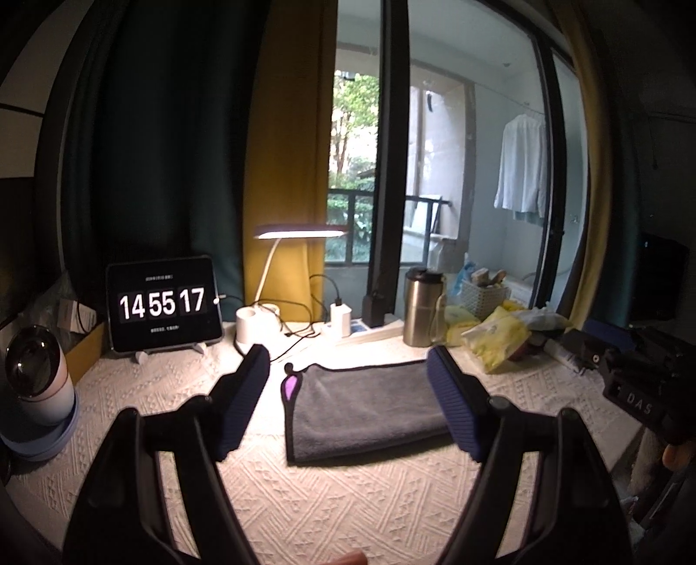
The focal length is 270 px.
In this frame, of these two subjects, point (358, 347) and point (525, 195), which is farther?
point (525, 195)

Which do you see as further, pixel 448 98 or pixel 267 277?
pixel 448 98

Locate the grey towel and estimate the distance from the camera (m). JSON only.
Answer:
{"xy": [366, 404], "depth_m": 0.362}

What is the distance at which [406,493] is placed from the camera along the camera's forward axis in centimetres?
22.3

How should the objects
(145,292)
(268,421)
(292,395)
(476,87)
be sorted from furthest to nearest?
1. (476,87)
2. (145,292)
3. (292,395)
4. (268,421)

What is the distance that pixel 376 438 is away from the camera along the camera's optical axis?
0.283 meters

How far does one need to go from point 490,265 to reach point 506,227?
424 mm

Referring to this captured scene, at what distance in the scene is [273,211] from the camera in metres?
0.489

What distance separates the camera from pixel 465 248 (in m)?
2.321

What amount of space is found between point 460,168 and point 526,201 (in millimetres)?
796

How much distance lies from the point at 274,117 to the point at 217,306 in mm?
390

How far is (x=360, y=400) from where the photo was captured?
37.1 centimetres

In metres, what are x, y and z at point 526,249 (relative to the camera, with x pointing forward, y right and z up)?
(1.998, 1.630, 0.289)

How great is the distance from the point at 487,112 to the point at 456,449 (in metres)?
2.673

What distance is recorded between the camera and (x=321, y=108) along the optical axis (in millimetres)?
433

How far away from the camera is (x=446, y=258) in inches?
91.48

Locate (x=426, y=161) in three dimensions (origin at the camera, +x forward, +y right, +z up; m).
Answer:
(2.523, 0.846, 1.272)

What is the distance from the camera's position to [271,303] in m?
0.551
